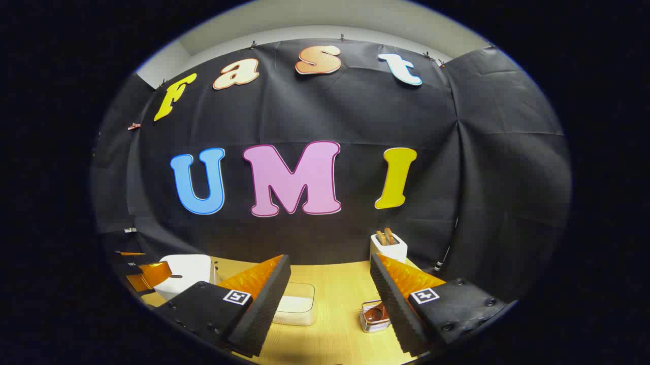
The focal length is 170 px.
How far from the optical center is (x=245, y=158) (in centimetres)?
54.2

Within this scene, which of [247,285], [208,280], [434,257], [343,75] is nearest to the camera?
[247,285]

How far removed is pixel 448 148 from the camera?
63.2cm

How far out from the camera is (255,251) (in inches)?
26.19

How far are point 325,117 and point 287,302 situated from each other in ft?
2.547

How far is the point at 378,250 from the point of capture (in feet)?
1.950

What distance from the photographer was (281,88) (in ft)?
1.746

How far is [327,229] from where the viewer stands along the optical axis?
0.666 m

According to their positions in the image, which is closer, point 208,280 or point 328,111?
point 208,280

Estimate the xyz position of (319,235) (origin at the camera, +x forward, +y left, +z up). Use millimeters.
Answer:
(670, 31, -236)

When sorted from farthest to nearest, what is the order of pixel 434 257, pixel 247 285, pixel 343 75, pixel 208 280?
1. pixel 434 257
2. pixel 343 75
3. pixel 208 280
4. pixel 247 285

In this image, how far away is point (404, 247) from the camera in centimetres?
55.6

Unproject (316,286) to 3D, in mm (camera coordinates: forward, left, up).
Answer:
(554, 43, -459)

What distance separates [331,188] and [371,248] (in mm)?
383

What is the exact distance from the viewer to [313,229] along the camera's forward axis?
65.5cm

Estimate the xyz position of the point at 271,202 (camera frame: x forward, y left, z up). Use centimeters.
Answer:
(59.0, 20.9, -6.2)

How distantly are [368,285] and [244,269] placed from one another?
1.920 ft

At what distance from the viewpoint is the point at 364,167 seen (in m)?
0.619

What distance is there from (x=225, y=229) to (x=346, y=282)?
58.9cm

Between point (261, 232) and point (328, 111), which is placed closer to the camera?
point (328, 111)

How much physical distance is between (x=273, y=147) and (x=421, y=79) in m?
0.852

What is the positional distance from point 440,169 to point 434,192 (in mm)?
136

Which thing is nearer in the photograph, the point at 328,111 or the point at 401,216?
the point at 328,111
